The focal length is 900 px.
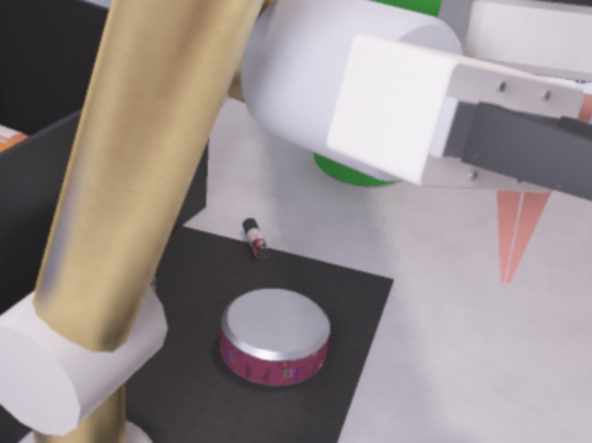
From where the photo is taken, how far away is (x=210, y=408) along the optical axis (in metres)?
0.662

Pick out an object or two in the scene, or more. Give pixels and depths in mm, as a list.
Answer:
- battery [255,238]: 826 mm
- can [274,337]: 683 mm

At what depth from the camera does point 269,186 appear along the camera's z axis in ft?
3.062

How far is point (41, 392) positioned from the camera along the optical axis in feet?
1.563

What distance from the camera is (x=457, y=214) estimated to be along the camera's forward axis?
36.39 inches

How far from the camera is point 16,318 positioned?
0.468m

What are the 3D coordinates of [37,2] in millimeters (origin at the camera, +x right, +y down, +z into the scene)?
(-245, -207, 868)

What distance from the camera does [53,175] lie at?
65.9 centimetres

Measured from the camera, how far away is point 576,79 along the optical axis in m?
0.446

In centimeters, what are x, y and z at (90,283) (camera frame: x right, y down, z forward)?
(-9.9, 3.0, 43.5)

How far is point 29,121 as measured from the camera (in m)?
0.952
